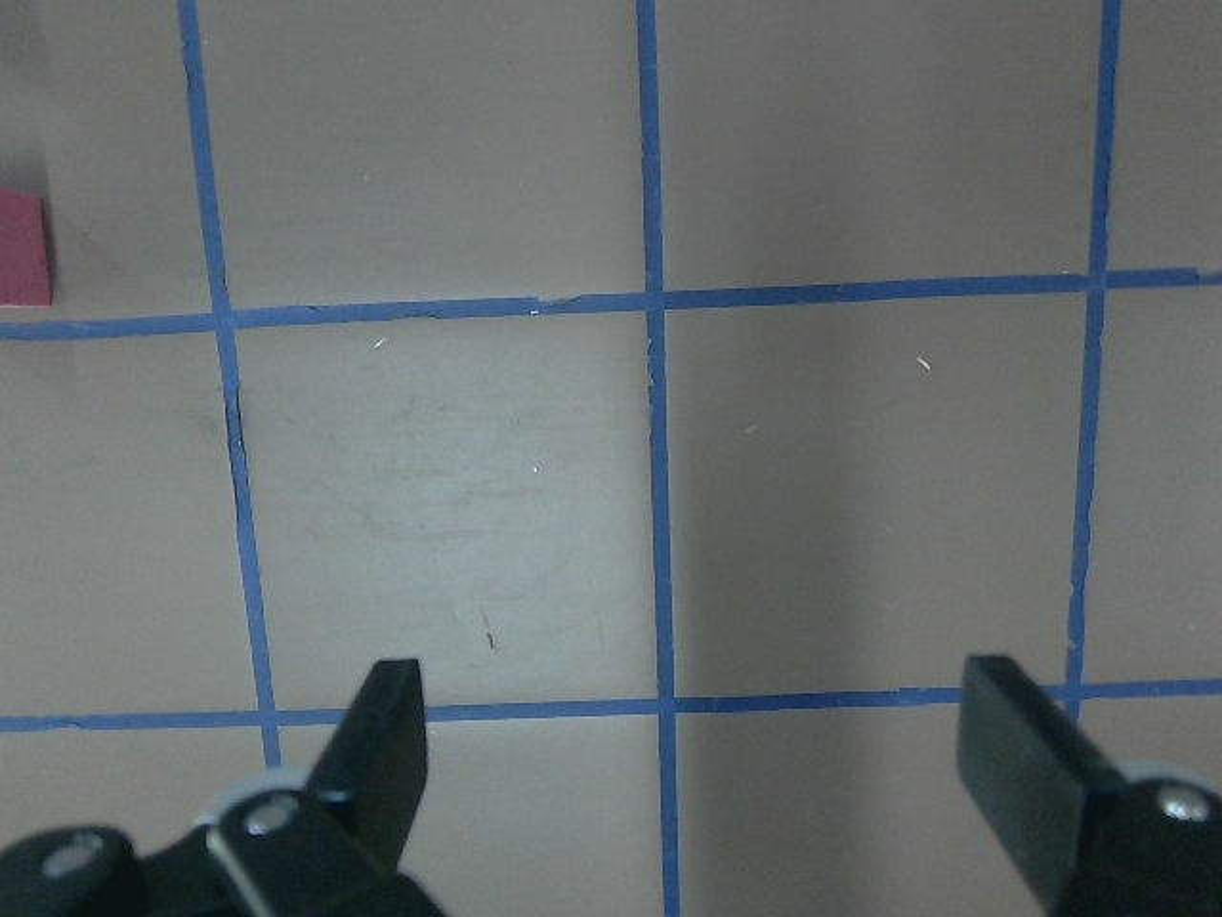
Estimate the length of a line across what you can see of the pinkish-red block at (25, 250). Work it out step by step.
True size ≈ 5.8 cm
Edge pixels: (25, 195), (25, 304)
Apparent size = 304 − 195 = 109 px
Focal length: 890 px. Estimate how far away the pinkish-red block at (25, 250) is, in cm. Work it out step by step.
Distance = focal length × true size ÷ apparent size = 890 × 5.8 ÷ 109 = 47.4 cm
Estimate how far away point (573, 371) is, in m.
0.496
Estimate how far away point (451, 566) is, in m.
0.517
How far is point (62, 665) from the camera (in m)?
0.531
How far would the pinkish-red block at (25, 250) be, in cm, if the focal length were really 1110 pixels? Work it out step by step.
Distance = focal length × true size ÷ apparent size = 1110 × 5.8 ÷ 109 = 59.1 cm
